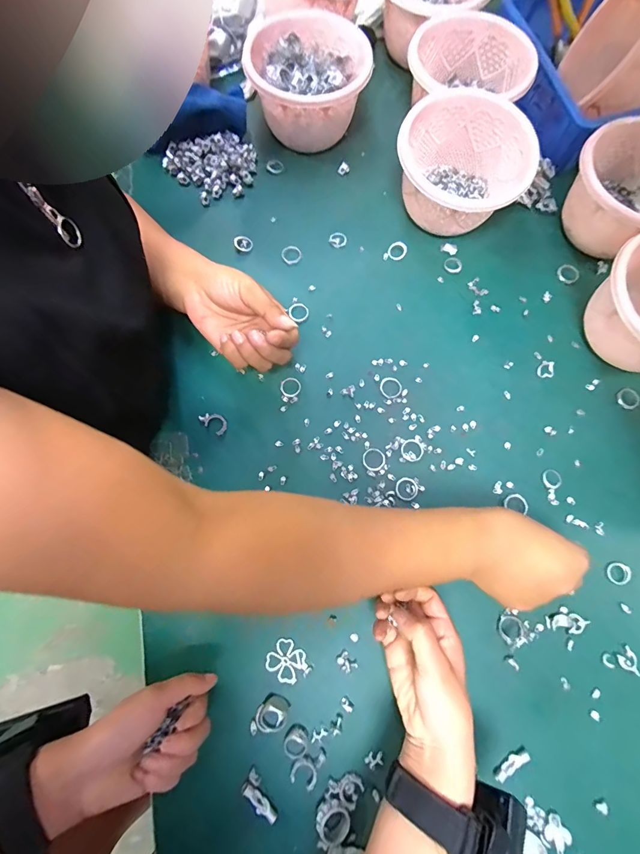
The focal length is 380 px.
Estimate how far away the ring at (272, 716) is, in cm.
33.5
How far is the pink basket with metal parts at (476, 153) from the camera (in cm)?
45.2
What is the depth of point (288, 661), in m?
0.349
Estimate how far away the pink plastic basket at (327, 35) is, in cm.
48.6
